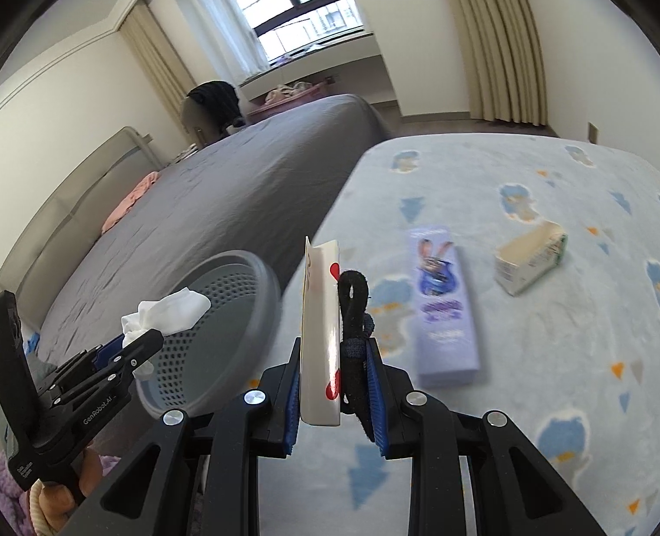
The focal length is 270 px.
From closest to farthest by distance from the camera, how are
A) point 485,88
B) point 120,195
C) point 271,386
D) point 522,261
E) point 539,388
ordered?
point 271,386
point 539,388
point 522,261
point 485,88
point 120,195

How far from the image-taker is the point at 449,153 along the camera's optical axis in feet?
1.325

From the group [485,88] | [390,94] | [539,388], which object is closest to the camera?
[539,388]

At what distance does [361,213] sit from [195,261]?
33.2 centimetres

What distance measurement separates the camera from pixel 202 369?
433mm

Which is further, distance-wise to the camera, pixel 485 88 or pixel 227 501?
pixel 485 88

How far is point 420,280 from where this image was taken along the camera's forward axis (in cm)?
21.3

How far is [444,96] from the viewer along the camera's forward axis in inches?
57.37

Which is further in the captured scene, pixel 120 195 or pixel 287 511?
pixel 120 195

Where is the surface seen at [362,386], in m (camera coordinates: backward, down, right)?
(-0.098, 0.047, 0.013)

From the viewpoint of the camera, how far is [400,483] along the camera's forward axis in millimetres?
139

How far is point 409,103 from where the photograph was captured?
162.6 cm

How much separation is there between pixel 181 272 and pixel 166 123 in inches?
109.62

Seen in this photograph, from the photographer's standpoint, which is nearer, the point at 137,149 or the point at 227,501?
the point at 227,501

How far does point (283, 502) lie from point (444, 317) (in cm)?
19.9

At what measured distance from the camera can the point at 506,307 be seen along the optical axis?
0.654 feet

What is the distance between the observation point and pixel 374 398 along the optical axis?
3.14 inches

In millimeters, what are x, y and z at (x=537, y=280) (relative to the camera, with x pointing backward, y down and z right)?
(-201, 8, 200)

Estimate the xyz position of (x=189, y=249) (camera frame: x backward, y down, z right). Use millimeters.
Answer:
(-485, -40, -281)

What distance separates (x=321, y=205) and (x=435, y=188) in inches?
17.97

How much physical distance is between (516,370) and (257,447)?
19.8 centimetres

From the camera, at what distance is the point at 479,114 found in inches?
53.32

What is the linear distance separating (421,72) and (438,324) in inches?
75.26
